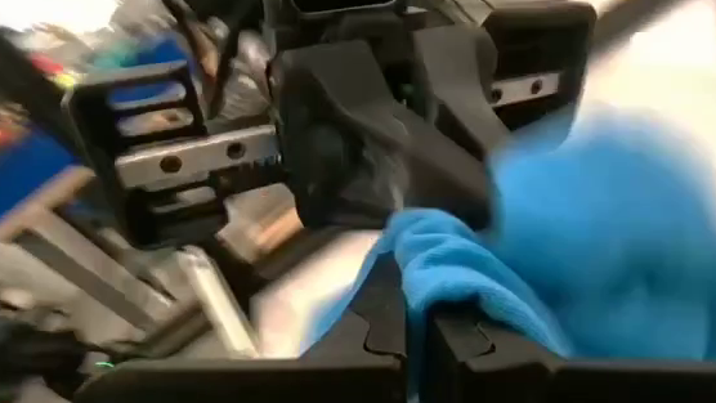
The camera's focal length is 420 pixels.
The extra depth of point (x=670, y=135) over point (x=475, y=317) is 0.290 meters.
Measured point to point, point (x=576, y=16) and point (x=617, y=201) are 0.110 meters apart.
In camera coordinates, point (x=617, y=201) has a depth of 0.082 meters.
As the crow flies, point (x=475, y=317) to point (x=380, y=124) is 0.060 meters.
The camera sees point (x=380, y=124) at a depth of 0.113 meters.
